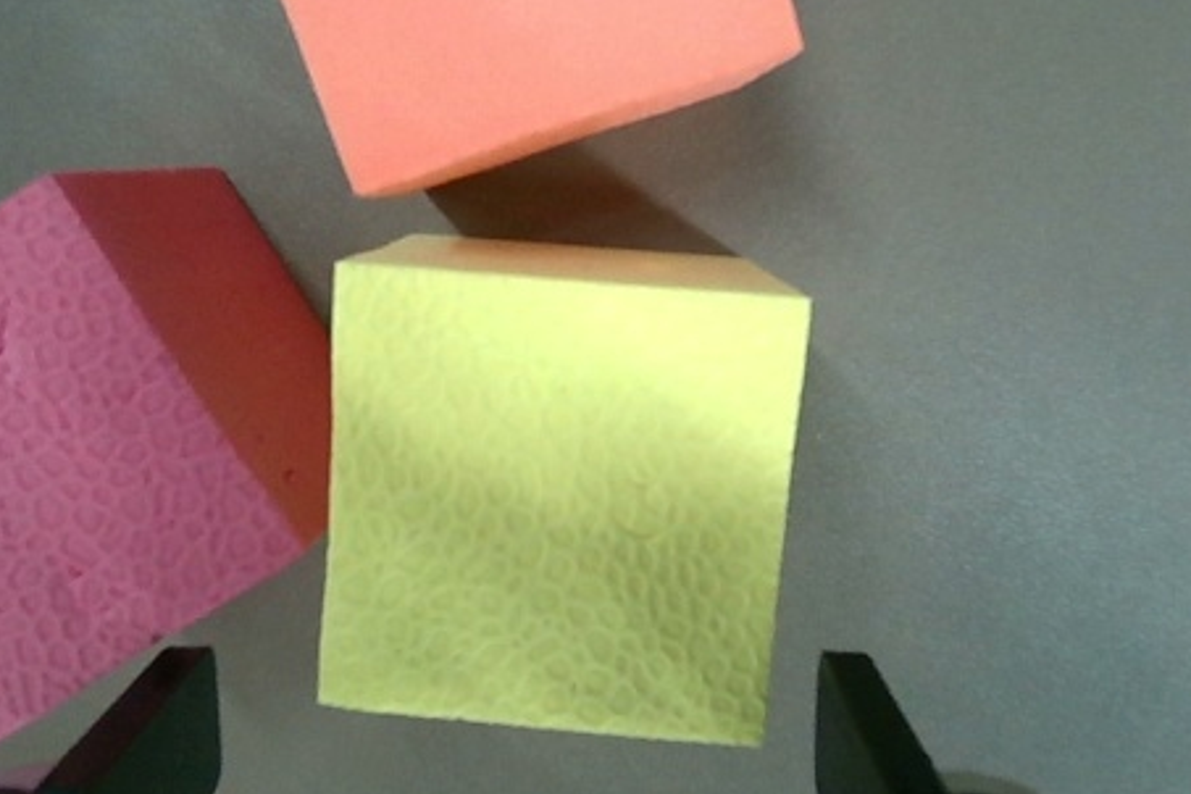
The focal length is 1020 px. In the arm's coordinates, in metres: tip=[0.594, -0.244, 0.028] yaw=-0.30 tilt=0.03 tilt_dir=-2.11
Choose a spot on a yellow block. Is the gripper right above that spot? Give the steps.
Yellow block: pixel (563, 419)
Where the gripper would land: (529, 623)
Offset right in the picture ≈ 0.009 m
Offset up in the picture ≈ 0.054 m
Picture right, in the arm's axes = (cos(yaw), sin(yaw)) = (cos(-0.30), sin(-0.30)) = (0.955, -0.296)
Picture up, in the arm's axes = (-sin(yaw), cos(yaw)) = (0.296, 0.955)
Move = offset right × picture right + offset up × picture up = 0.009 × (0.955, -0.296) + 0.054 × (0.296, 0.955) = (0.025, 0.049) m
Goal = tip + move = (0.594, -0.244) + (0.025, 0.049) = (0.619, -0.195) m
Distance to move = √(0.025² + 0.049²) = 0.055 m
Lined up (within 0.02 m)? 0.055 ≥ 0.02, so no
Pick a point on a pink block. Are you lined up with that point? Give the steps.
Pink block: pixel (51, 445)
Where the gripper would land: (529, 623)
Offset right in the picture ≈ -0.059 m
Offset up in the picture ≈ 0.051 m
Picture right, in the arm's axes = (cos(yaw), sin(yaw)) = (cos(-0.30), sin(-0.30)) = (0.955, -0.296)
Picture up, in the arm's axes = (-sin(yaw), cos(yaw)) = (0.296, 0.955)
Move = offset right × picture right + offset up × picture up = -0.059 × (0.955, -0.296) + 0.051 × (0.296, 0.955) = (-0.041, 0.066) m
Goal = tip + move = (0.594, -0.244) + (-0.041, 0.066) = (0.553, -0.178) m
Distance to move = √((-0.041)² + 0.066²) = 0.078 m
Lined up (within 0.02 m)? 0.078 ≥ 0.02, so no
